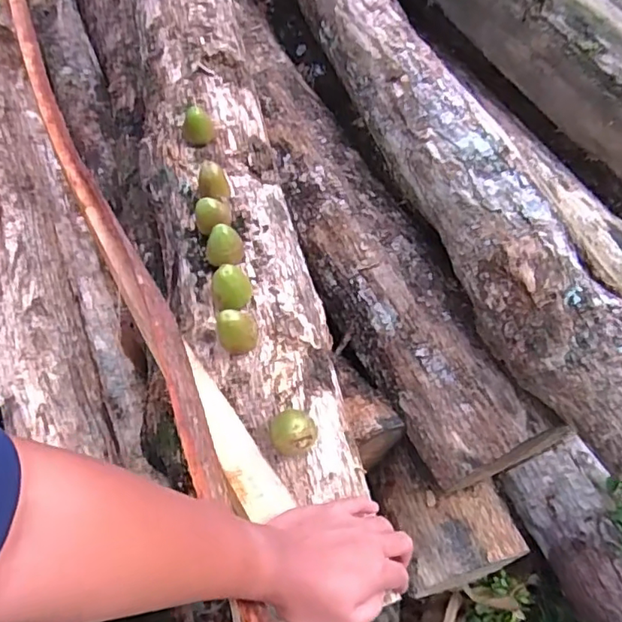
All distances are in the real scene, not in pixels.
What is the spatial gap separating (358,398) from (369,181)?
1.157ft

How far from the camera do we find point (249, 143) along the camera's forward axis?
778 mm

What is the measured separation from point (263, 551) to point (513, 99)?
928 mm

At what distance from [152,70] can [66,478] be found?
0.74m

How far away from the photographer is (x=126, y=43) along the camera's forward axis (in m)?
1.08

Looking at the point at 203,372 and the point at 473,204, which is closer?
the point at 203,372

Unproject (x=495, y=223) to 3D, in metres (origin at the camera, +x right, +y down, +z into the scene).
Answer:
(0.222, -0.105, 0.665)

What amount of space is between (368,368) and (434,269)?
171mm

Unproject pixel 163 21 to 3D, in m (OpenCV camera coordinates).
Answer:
(-0.238, -0.467, 0.891)

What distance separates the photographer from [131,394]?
85.5 cm

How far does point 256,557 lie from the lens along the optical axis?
1.368 feet

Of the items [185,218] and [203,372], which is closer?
[203,372]

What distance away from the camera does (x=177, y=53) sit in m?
0.86

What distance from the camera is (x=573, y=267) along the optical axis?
0.62 metres

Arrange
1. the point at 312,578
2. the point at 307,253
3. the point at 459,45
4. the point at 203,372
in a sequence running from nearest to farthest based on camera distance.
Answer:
the point at 312,578
the point at 203,372
the point at 307,253
the point at 459,45

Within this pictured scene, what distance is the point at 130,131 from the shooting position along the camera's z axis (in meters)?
0.98

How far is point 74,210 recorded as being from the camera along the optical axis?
102.4cm

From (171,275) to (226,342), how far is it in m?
0.19

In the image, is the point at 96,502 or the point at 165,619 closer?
the point at 96,502

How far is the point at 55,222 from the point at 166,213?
12.62 inches

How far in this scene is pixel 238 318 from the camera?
589 mm

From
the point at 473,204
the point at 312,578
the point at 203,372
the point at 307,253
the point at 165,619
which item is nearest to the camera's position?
the point at 312,578

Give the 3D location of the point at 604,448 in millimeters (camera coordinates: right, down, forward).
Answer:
(300, 141, 565)
